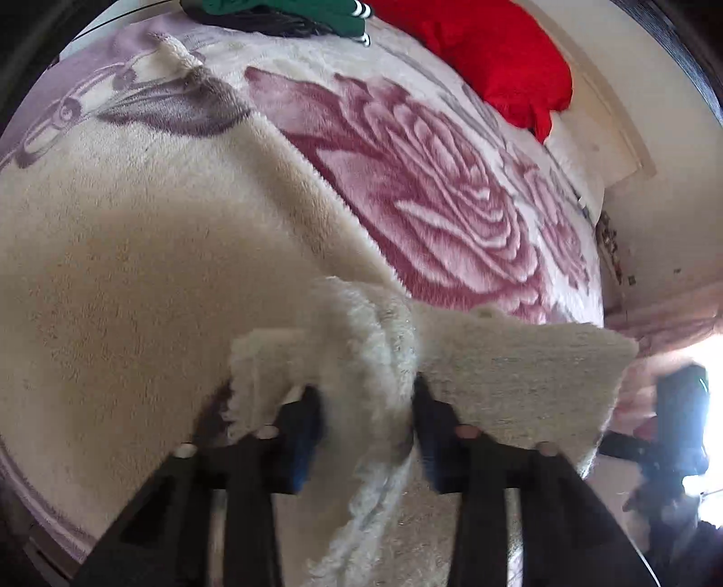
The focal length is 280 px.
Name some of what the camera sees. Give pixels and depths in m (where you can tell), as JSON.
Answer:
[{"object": "white fleece garment", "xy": [519, 384]}, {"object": "rose-patterned blanket", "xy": [429, 190], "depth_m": 0.323}]

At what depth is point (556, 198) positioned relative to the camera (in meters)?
0.685

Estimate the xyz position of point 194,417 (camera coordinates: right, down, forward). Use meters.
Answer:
(-0.106, 0.069, 0.142)

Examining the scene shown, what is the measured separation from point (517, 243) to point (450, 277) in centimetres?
22.6

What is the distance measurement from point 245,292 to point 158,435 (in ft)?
0.378

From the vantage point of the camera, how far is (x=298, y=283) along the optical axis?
0.200m

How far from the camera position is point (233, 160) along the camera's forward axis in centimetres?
19.2

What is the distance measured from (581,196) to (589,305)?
63.4 centimetres

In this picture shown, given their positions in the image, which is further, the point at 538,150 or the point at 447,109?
the point at 538,150

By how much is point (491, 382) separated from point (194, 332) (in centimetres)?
18.0

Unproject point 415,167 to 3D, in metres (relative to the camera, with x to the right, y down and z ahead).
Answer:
(0.069, -0.182, 0.323)

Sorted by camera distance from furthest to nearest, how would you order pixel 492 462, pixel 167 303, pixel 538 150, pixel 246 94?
pixel 538 150 → pixel 246 94 → pixel 167 303 → pixel 492 462

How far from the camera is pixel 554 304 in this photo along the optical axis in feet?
1.490

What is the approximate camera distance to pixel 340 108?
0.924 feet

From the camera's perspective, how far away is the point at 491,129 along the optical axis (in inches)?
22.06

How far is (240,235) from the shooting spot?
7.33 inches

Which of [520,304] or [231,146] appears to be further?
[520,304]

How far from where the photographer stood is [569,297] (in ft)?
1.703
